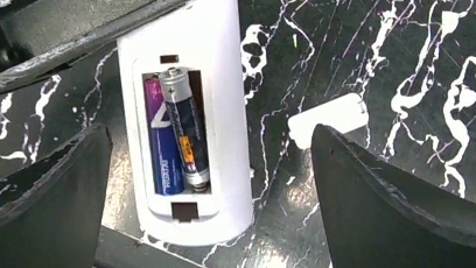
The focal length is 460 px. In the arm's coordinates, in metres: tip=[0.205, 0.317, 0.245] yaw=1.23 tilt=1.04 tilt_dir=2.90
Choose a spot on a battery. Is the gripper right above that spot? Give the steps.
Battery: pixel (175, 78)
Spot straight below the gripper: (218, 141)
Gap right in the image ≈ -0.012 m
Gap up in the image ≈ 0.020 m
Image right, in the arm's axes = (cos(yaw), sin(yaw)) = (cos(1.23), sin(1.23)) = (0.334, 0.942)
Image up, in the arm's axes = (-sin(yaw), cos(yaw)) = (-0.942, 0.334)
Move = gap right × image right + gap up × image up = -0.012 × (0.334, 0.942) + 0.020 × (-0.942, 0.334) = (-0.023, -0.005) m
New position = tip + move = (0.205, 0.317) + (-0.023, -0.005) = (0.182, 0.312) m
Length of the move = √((-0.023)² + (-0.005)²) = 0.024 m
Lined up (within 0.02 m)? 0.024 ≥ 0.02, so no
